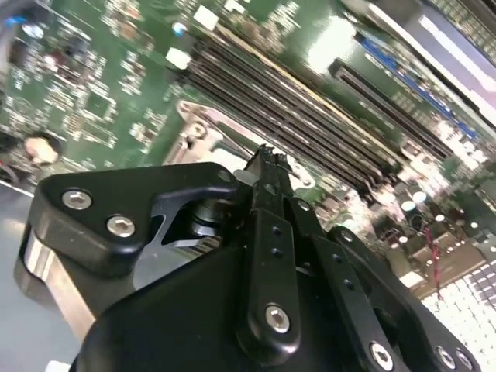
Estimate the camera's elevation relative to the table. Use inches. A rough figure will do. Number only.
7
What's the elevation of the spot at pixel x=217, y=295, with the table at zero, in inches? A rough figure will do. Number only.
5
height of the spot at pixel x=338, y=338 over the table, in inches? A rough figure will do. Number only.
5
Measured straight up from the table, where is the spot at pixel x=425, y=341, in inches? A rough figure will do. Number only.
5
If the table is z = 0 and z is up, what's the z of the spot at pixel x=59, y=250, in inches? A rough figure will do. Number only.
5
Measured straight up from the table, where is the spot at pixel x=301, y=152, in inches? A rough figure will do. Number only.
0
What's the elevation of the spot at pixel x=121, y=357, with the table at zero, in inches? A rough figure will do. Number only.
6
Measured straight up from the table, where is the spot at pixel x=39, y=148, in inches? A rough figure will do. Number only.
0
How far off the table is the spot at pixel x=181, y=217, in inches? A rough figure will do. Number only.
4
